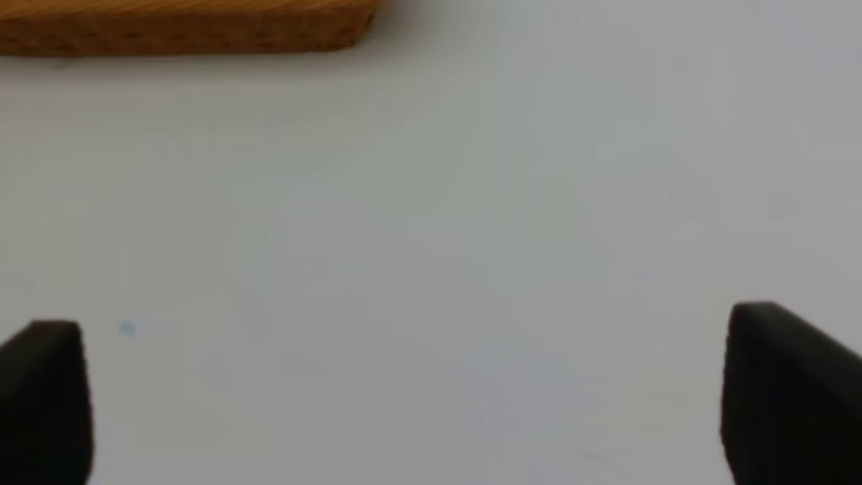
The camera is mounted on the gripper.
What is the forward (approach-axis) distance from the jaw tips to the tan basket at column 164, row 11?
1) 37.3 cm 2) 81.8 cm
1) 37.3 cm

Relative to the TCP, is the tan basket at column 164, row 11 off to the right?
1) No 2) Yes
1) No

